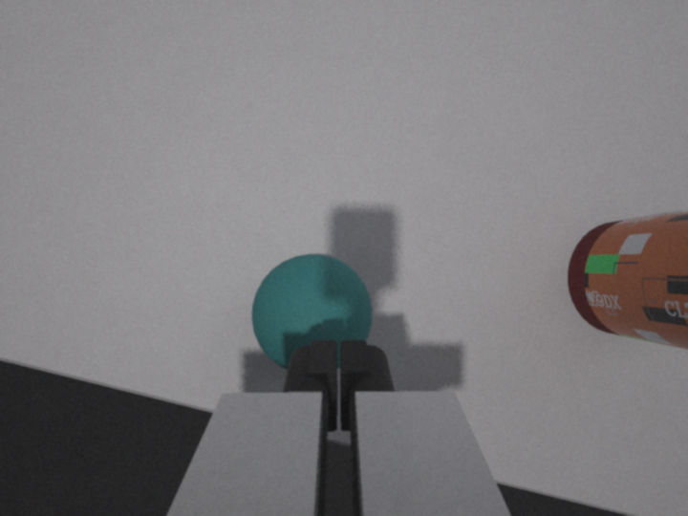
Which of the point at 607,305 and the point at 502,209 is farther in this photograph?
the point at 502,209

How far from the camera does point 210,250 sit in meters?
0.240

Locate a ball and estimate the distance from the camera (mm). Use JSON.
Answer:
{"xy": [310, 306], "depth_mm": 192}

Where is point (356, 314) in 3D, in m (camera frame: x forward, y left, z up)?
(0.200, -0.006, -0.025)

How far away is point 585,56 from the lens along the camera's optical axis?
0.903 feet

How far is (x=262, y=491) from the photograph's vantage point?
0.249 feet

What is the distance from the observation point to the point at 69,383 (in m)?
0.458

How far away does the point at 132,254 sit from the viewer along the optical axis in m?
0.234

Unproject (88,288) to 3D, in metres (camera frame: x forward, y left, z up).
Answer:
(0.231, 0.127, -0.015)

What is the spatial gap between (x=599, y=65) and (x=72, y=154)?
298 mm

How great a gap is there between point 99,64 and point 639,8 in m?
0.311

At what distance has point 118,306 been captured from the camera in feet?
0.763

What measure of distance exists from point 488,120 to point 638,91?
99 millimetres

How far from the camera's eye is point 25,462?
11.92 inches

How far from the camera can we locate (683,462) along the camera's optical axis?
0.926ft

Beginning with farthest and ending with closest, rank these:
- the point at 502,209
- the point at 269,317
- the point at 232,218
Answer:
the point at 502,209 → the point at 232,218 → the point at 269,317

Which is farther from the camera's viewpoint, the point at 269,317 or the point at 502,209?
the point at 502,209

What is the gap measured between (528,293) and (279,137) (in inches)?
6.54
